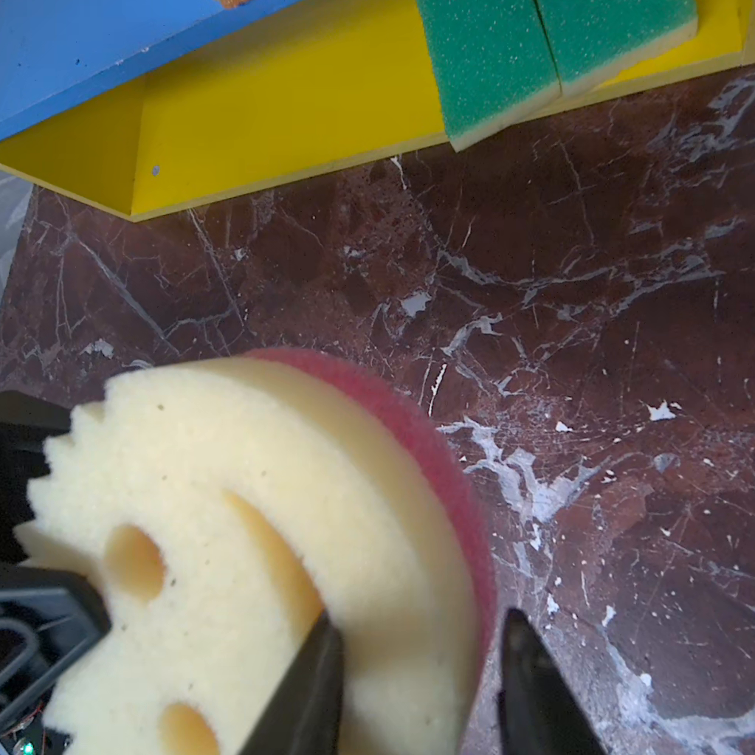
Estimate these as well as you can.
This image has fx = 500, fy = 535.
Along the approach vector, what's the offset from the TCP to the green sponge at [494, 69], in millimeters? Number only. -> 264
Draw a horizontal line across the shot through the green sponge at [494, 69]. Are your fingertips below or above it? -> Below.
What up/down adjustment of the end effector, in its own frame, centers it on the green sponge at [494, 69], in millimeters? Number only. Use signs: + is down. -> -91
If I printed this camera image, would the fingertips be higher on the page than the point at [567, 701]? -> Yes.
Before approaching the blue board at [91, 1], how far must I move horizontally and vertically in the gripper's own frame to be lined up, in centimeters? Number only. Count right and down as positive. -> (-18.7, -12.5)
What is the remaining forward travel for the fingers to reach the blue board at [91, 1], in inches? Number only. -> 11.4
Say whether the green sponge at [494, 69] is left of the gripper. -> No.
